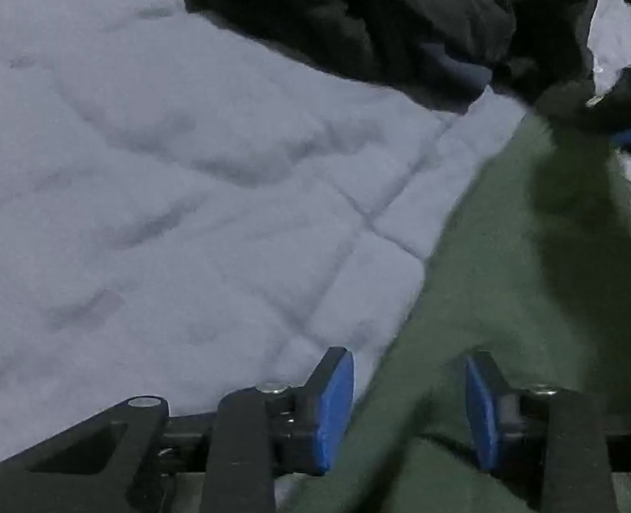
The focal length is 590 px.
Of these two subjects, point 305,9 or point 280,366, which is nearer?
point 280,366

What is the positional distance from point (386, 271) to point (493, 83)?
0.747ft

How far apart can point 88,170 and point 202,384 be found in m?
0.08

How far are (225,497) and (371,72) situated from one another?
0.27 metres

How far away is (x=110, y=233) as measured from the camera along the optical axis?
18.9cm

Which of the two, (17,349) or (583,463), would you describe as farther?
(17,349)

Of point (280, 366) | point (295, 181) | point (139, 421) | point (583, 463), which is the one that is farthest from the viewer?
point (295, 181)

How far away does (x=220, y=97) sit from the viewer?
0.25 metres

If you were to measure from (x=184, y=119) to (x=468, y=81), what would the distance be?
0.18 meters

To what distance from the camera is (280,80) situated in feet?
0.90

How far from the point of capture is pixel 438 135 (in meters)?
0.32

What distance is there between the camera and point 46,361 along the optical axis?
15.6 centimetres

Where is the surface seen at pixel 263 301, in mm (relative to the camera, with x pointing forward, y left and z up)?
(205, 18, -16)

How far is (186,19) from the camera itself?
26.5 cm

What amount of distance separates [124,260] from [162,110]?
7.3 cm

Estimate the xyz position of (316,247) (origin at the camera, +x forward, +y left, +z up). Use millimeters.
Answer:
(232, 0, 4)

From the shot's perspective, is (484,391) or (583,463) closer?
(583,463)

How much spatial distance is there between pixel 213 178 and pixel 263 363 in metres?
0.07

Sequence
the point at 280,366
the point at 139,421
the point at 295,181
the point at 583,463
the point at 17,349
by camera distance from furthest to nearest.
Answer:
the point at 295,181 > the point at 280,366 > the point at 17,349 > the point at 139,421 > the point at 583,463

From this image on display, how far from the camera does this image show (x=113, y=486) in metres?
0.07

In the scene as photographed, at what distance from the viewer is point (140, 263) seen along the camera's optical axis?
0.19 metres

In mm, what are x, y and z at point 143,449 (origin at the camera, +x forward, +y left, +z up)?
(88, 28, -30)

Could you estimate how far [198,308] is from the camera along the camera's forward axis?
0.629 feet
